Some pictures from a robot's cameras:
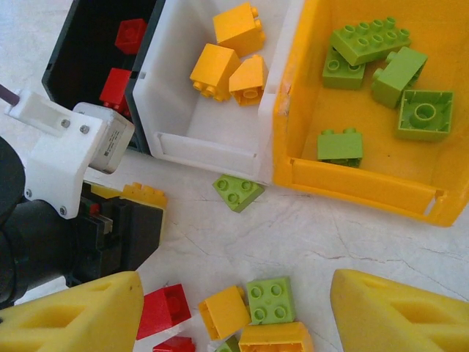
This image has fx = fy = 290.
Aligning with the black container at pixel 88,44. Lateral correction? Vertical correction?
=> Left: 15.8 cm, up: 6.5 cm.
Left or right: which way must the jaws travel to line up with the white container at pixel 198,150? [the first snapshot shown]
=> Left.
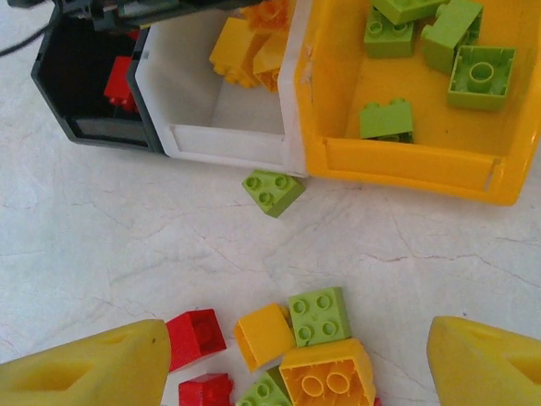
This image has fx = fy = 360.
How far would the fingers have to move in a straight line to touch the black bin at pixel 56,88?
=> Roughly 32.3 cm.
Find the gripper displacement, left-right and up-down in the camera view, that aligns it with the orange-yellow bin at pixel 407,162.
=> Right: 6.2 cm, up: 0.2 cm.
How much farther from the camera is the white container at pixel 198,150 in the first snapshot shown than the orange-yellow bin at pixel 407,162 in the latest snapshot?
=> 4.3 cm.
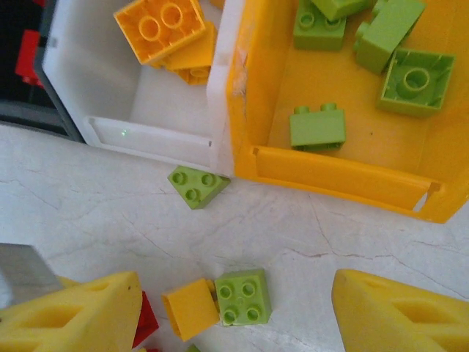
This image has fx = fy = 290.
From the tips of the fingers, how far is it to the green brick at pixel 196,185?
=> Roughly 11.9 cm.
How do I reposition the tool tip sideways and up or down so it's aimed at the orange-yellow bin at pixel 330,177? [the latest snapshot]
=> Right: 5.3 cm, up: 0.2 cm.
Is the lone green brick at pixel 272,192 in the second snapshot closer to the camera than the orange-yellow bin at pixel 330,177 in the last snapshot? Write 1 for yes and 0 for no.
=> 0
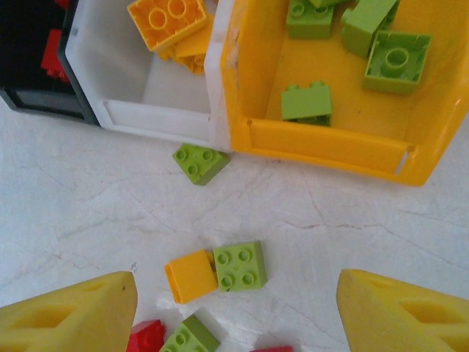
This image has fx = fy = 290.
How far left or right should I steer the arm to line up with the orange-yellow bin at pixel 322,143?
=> Right: 5.3 cm.
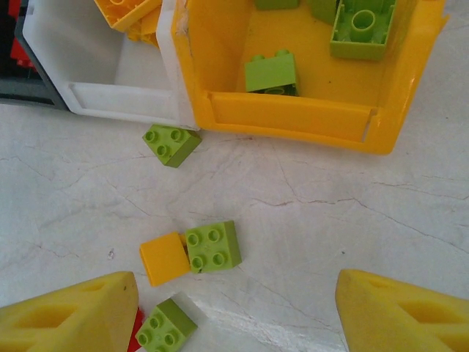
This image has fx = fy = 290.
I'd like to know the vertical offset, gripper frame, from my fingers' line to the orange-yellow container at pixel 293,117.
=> Up: 3.0 cm.
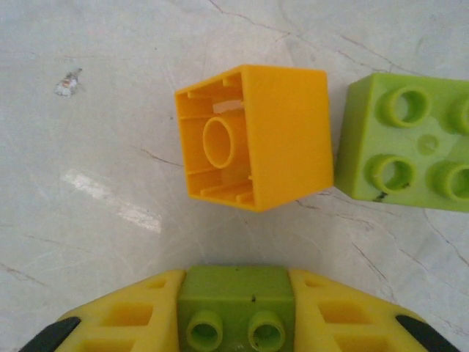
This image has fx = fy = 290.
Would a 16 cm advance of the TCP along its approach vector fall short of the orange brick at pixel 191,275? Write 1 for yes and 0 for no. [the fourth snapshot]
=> 0
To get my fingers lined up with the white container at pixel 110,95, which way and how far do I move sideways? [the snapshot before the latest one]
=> Left: 9.1 cm.
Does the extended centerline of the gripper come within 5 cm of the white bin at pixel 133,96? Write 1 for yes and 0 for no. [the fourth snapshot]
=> 0
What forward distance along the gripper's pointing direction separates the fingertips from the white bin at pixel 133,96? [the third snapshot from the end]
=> Roughly 19.3 cm.
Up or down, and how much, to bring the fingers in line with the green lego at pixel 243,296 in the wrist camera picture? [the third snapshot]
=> Down: 8.4 cm.
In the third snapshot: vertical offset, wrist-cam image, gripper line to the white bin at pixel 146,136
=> Up: 1.2 cm.
